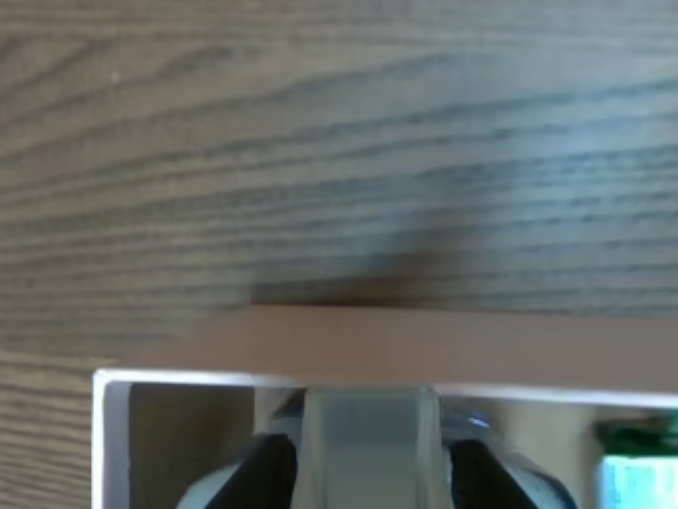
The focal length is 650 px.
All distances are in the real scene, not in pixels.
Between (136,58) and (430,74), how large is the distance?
10.9cm

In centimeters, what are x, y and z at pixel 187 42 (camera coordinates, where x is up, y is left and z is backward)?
(7.8, 5.5, -23.7)

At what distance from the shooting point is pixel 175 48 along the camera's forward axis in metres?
0.239

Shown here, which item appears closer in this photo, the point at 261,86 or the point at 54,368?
the point at 261,86

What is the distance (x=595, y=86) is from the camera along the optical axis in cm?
21.1

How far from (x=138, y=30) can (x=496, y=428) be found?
0.633 feet

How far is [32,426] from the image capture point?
10.18 inches

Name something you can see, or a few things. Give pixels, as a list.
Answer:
- clear bottle (368, 444)

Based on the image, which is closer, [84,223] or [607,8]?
[607,8]

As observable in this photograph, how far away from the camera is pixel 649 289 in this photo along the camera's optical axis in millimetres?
212

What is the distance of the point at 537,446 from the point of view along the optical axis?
0.723ft

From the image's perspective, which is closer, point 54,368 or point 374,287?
point 374,287

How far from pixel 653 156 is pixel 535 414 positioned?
0.096 m

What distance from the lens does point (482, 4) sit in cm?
21.7

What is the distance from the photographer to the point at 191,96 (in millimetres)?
238

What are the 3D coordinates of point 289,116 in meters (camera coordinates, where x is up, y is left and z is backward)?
(0.050, 0.017, -0.232)

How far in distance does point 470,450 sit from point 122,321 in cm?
18.9

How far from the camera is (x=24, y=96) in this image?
25.1 cm
